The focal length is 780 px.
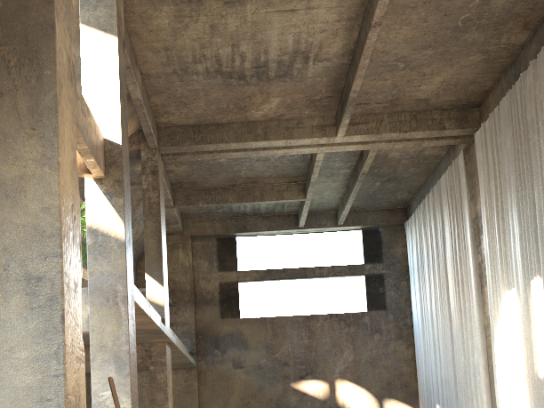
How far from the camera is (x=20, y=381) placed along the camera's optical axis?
16.0 ft

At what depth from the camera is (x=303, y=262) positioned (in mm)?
58354

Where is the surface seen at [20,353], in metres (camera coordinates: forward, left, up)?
(4.93, 1.64, -0.96)

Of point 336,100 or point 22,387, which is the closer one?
point 22,387

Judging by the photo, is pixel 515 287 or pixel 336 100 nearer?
pixel 515 287

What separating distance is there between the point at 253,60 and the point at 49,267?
1273 centimetres

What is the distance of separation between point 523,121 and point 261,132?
250 inches

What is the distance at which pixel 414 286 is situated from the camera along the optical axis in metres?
27.5

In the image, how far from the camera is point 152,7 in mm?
14990

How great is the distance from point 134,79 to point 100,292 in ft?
19.6

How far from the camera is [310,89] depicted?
19.0 metres

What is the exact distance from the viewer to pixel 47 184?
5.24 metres

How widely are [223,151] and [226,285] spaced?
9022 millimetres

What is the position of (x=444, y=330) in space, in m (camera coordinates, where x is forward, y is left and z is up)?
(23.65, -5.21, -3.79)

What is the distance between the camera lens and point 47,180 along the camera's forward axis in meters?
5.26

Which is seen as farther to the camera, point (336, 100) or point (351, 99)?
point (336, 100)

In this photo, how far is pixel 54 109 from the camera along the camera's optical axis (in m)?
5.39

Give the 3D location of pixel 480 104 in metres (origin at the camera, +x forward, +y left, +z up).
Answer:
(20.62, -5.15, 2.39)

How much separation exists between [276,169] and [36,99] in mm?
19009

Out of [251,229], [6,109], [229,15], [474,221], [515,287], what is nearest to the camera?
[6,109]

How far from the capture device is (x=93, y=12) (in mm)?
13169

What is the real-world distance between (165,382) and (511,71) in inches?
419

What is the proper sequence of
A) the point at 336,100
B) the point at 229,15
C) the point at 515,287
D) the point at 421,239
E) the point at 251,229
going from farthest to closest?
the point at 251,229
the point at 421,239
the point at 336,100
the point at 515,287
the point at 229,15
